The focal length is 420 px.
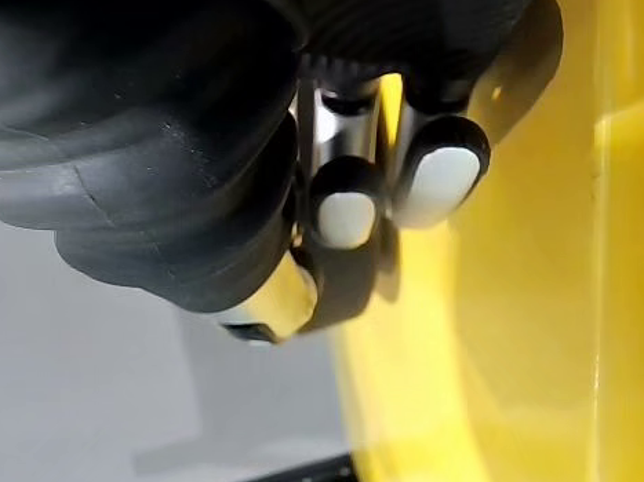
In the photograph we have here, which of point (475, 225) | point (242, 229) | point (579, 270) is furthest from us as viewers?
point (475, 225)

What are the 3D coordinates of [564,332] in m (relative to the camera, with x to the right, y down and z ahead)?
(0.060, 0.023, 0.109)

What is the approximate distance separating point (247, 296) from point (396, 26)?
2.45 inches

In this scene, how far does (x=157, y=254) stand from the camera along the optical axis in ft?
0.224

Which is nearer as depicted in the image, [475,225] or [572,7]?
[572,7]

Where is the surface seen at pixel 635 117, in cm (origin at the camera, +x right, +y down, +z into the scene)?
(5.7, -2.3, 8.2)

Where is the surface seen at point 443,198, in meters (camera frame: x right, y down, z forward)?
(0.033, -0.012, 0.119)

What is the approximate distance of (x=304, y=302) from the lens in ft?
0.386

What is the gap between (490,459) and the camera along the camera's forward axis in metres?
0.167

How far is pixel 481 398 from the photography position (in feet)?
0.534

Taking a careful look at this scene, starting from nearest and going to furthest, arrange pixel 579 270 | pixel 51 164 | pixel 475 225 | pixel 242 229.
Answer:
pixel 51 164
pixel 242 229
pixel 579 270
pixel 475 225

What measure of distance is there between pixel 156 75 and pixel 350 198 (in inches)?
2.74

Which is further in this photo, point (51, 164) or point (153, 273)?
point (153, 273)

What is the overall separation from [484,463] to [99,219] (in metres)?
0.174

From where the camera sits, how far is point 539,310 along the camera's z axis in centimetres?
11.7

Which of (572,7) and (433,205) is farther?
(433,205)

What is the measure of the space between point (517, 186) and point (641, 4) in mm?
47

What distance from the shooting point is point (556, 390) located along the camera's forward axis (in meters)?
0.118

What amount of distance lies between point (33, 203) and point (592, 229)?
0.344ft

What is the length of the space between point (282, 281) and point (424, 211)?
5.0 centimetres

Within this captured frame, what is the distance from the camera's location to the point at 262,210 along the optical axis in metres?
0.074

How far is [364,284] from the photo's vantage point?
0.208m

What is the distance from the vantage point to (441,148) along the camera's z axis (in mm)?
104
